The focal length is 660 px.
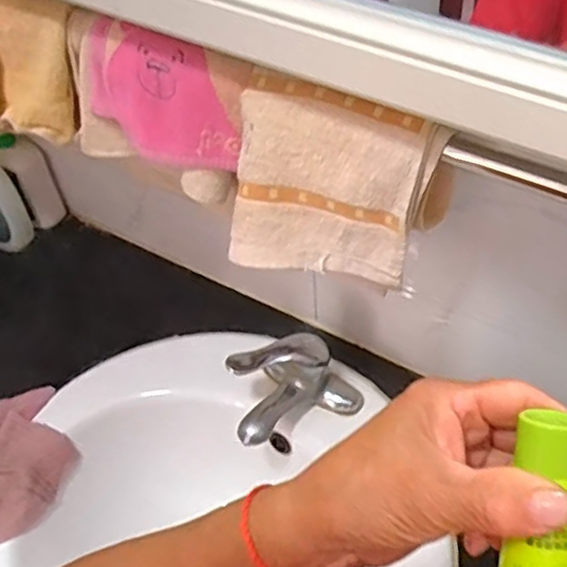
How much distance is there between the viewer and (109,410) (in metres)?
0.823

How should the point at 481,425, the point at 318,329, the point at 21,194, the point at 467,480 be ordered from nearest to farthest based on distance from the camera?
the point at 467,480 < the point at 481,425 < the point at 318,329 < the point at 21,194

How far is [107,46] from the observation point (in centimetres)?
56.3

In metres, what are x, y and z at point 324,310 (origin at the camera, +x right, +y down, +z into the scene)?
(0.055, 0.033, 0.866)

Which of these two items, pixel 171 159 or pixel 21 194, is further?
pixel 21 194

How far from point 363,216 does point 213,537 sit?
270mm

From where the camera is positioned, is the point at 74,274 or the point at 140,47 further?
the point at 74,274

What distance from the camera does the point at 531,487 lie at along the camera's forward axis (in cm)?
24.3

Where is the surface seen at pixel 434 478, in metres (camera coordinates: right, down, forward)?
(0.059, 0.075, 0.256)

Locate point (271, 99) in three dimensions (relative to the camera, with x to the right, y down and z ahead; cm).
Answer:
(-0.8, -13.9, 49.3)

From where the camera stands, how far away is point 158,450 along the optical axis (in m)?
0.836

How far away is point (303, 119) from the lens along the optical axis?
486mm

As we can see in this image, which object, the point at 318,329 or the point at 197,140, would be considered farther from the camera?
the point at 318,329

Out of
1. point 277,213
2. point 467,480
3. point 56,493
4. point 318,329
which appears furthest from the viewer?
point 318,329

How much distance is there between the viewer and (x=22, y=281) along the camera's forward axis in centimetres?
103.9

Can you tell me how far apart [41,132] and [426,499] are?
525 mm

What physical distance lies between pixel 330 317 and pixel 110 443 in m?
0.299

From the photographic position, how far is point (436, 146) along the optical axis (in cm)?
45.2

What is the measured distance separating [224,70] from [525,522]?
392 millimetres

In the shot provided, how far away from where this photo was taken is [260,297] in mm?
929

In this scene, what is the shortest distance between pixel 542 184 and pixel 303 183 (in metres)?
0.187

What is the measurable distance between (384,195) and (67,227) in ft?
2.362

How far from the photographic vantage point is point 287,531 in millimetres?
290
